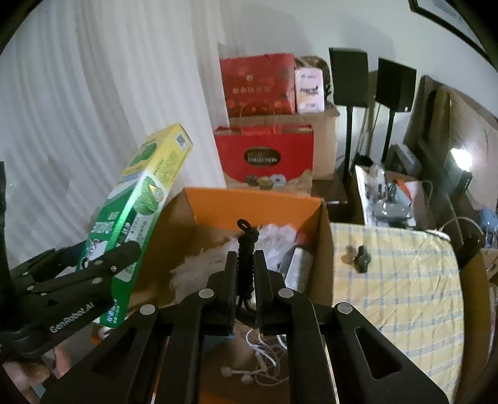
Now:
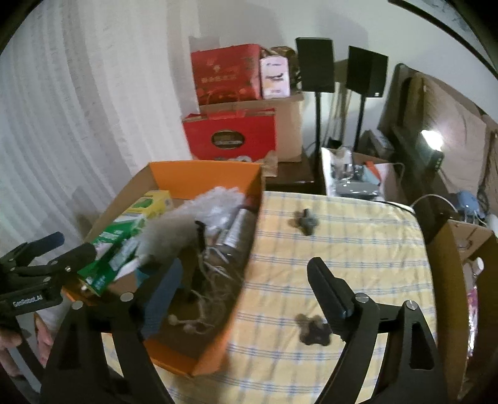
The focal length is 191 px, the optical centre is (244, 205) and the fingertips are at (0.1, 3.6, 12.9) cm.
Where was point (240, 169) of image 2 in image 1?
[297, 204]
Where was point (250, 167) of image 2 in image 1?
[310, 202]
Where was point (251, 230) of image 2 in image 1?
[308, 271]
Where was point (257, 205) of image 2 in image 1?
[314, 243]
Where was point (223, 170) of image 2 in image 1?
[276, 203]
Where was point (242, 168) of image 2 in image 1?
[300, 203]
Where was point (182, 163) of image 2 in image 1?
[227, 192]
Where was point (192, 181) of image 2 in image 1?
[238, 212]
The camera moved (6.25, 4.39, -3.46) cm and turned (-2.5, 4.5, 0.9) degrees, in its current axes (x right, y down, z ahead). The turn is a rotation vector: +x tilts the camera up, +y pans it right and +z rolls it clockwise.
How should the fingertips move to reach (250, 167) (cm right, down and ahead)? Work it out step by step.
In image 1: (310, 202)
Lens distortion: small
With the camera's turn undone = (310, 202) rotated by (2.5, -4.5, -0.9) degrees = (294, 193)
Parallax in x = 294 - 250 = 44 px
Pixels from centre = 294 - 244 = 50 px
Depth = (focal length * move right - pixels from centre * move ahead) / parallax = (191 * 6.25 - 50 * (-3.46)) / 44 = (1193.75 - (-173)) / 44 = 1366.75 / 44 = 31.1 cm
Right of the camera: about 0.9 cm
Down from the camera: about -6.4 cm
Offset = (right, down, depth) - fingertips = (0.9, -6.4, 31.1) - (0.1, 3.6, 12.9) = (0.8, -10.0, 18.2) cm
If I closed now, would that point be between the fingertips? no
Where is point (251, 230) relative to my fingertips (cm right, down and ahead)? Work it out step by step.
In image 1: (308, 271)
Lens distortion: too large to triangulate
Depth: about 29.3 cm
Right of the camera = (x - centre x) * depth / focal length = (251 - 244) * 29.3 / 191 = 1.1 cm
Down from the camera = (y - centre y) * depth / focal length = (230 - 205) * 29.3 / 191 = 3.8 cm
Offset = (right, down, depth) - fingertips = (1.1, 3.8, 29.3) - (0.1, 3.6, 12.9) = (1.0, 0.2, 16.4) cm
If I closed now, would that point be between the fingertips? no
